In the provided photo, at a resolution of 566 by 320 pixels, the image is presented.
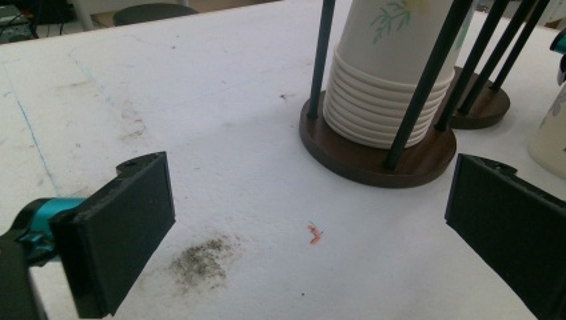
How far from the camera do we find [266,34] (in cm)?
36.4

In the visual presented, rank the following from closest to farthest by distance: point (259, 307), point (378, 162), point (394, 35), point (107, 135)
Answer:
1. point (259, 307)
2. point (394, 35)
3. point (378, 162)
4. point (107, 135)

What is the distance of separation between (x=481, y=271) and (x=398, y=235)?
39 mm

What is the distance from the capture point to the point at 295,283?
127mm

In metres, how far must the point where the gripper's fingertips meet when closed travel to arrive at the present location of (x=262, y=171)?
0.068

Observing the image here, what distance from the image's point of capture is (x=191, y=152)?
187 mm

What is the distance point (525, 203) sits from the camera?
0.219 ft

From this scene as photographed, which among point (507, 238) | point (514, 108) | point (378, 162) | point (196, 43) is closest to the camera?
point (507, 238)

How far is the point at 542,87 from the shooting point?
0.296 m

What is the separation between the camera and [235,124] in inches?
8.39

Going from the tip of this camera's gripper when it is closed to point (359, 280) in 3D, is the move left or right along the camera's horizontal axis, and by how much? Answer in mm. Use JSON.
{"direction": "right", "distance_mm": 25}

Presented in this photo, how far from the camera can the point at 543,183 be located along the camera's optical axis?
185 millimetres

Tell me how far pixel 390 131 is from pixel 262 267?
106mm

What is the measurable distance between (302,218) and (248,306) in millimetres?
52

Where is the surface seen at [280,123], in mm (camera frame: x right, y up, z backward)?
(-2, 27, -217)

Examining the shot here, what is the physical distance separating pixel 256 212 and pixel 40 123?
0.560 feet

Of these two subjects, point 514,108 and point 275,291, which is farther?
point 514,108

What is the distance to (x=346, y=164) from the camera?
172 millimetres

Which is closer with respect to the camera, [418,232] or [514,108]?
[418,232]

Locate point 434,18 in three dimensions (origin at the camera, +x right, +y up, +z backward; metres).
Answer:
(0.070, 0.066, -0.133)

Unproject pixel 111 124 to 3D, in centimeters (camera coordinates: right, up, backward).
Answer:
(-12.2, 2.5, -20.4)

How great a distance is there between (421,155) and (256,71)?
0.172 m

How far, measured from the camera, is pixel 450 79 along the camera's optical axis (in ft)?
0.530

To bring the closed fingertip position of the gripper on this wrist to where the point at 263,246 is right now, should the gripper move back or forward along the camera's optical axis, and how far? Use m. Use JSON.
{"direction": "forward", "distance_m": 0.026}

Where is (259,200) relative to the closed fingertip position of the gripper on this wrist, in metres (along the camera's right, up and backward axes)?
(-0.023, -0.015, -0.047)

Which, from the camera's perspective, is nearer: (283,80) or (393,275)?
(393,275)

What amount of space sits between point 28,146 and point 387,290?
0.225 meters
